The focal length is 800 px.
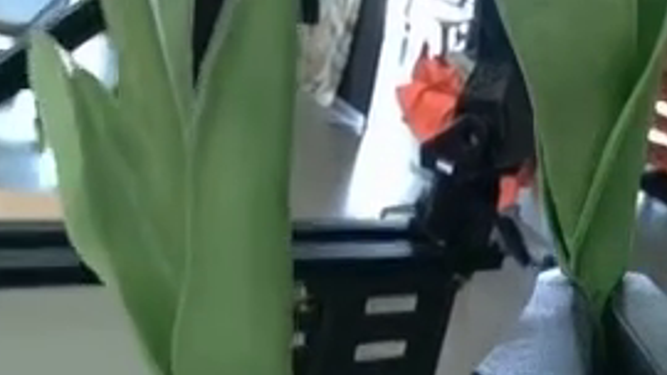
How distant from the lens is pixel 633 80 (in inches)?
3.89

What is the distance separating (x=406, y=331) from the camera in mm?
679

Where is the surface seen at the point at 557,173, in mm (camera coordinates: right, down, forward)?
(30, -2, 105)

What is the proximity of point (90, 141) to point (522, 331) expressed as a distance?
0.258ft

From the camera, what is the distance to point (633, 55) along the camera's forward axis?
0.10 meters

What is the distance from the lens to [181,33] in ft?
0.41

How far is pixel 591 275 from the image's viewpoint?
9.9cm

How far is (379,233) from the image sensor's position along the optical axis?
0.70m

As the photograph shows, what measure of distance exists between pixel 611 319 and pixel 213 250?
6.1cm

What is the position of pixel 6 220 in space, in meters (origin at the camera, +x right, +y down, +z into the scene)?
(-0.214, 0.023, 0.603)

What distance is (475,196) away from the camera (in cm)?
67.4

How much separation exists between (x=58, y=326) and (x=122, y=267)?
1.312 ft

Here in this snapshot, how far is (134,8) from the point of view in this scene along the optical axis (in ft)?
0.40

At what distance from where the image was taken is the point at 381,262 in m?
0.65

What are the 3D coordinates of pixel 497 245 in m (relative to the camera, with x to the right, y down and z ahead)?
(0.148, 0.052, 0.709)

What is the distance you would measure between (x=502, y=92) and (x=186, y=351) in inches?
21.41
